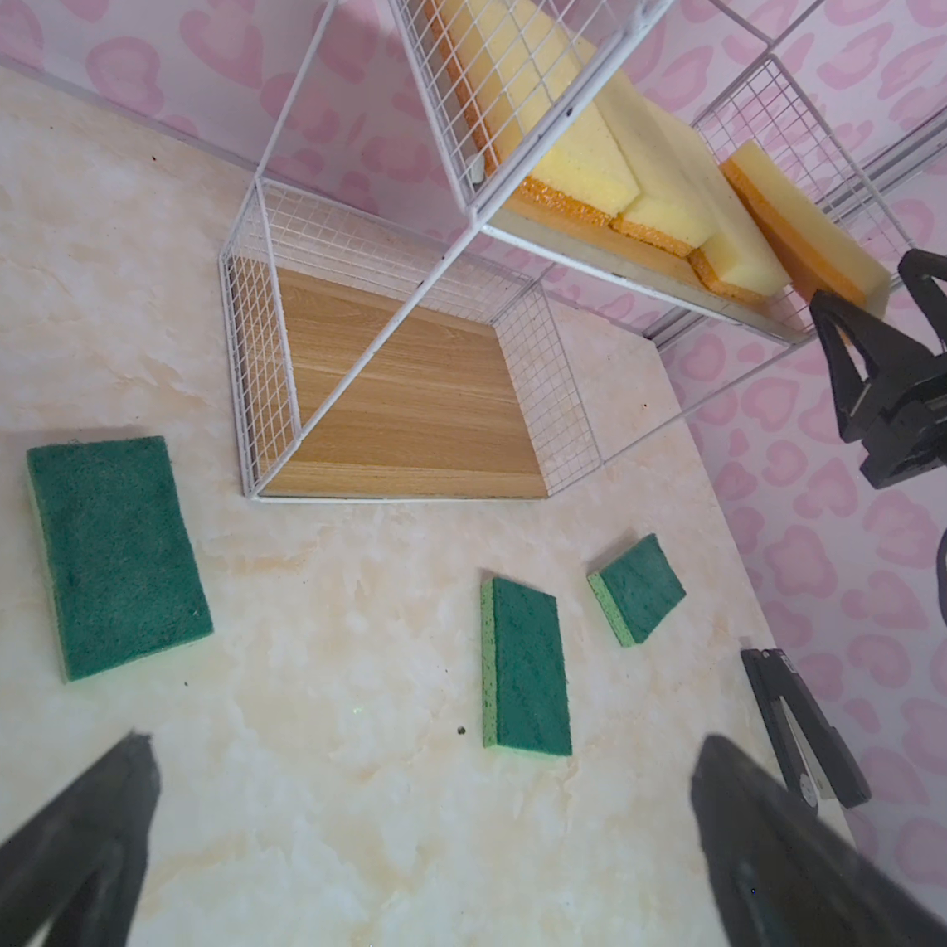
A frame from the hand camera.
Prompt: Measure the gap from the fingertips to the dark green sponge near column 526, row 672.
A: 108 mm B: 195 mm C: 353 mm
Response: C: 353 mm

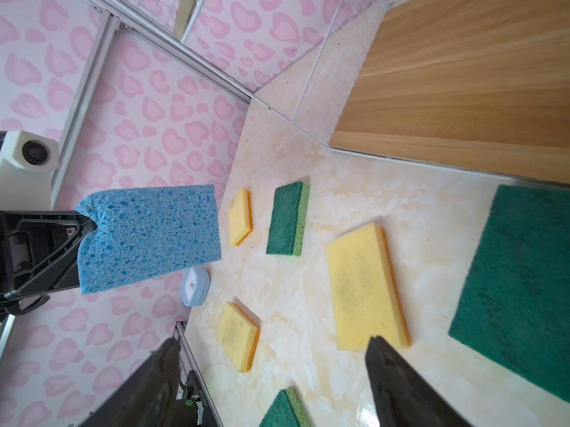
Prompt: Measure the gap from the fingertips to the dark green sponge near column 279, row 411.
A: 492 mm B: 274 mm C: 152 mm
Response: B: 274 mm

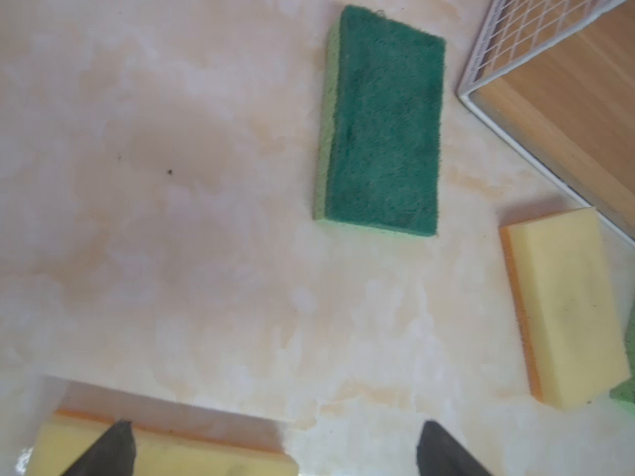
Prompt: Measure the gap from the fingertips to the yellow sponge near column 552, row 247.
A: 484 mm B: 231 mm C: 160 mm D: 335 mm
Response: B: 231 mm

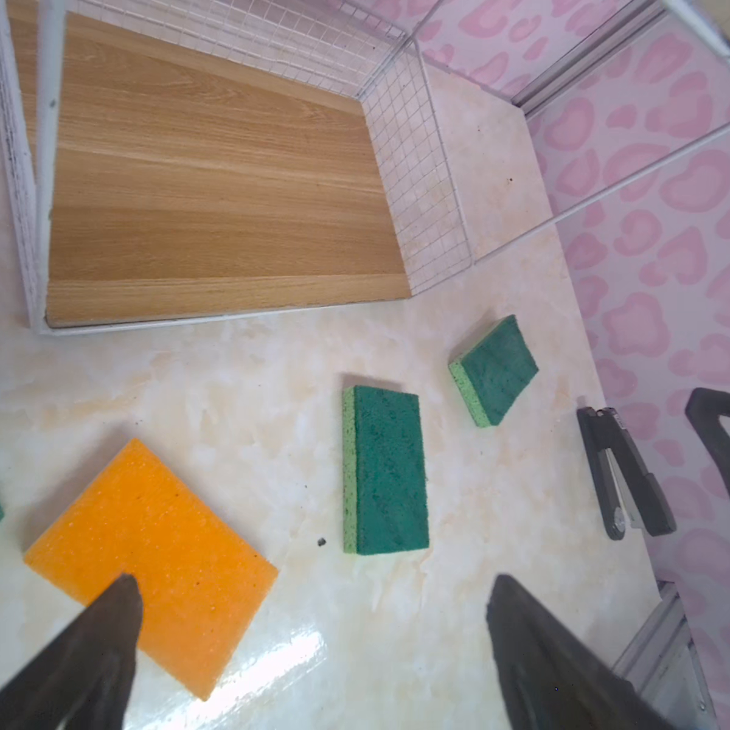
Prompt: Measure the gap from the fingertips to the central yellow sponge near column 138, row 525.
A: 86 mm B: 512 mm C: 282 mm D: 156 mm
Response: D: 156 mm

